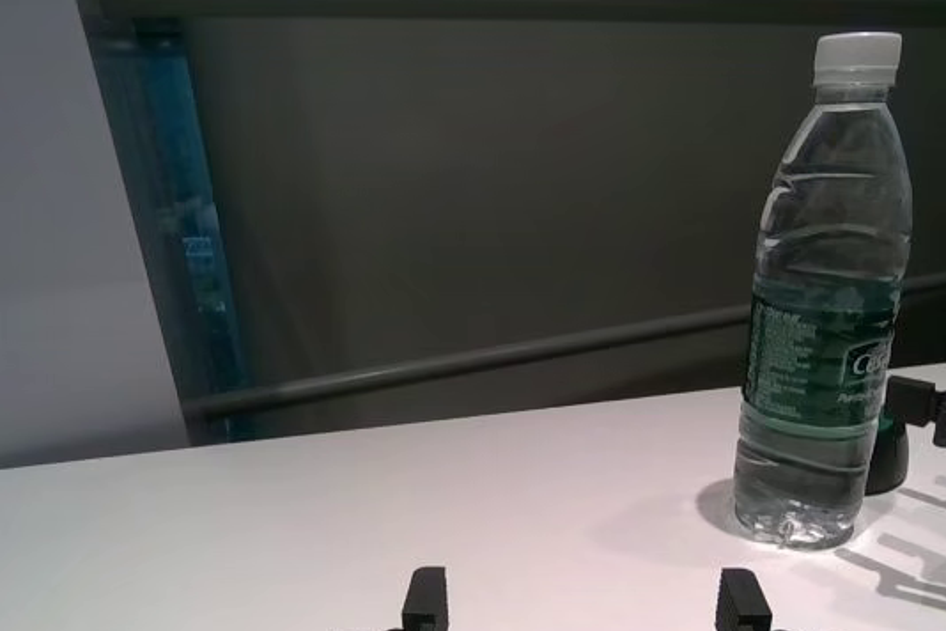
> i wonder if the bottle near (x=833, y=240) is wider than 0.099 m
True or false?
False
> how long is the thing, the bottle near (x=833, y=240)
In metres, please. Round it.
0.22 m
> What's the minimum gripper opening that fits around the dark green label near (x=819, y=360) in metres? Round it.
0.06 m
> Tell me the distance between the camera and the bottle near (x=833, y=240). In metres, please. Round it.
0.28 m
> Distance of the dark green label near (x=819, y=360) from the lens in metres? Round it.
0.30 m
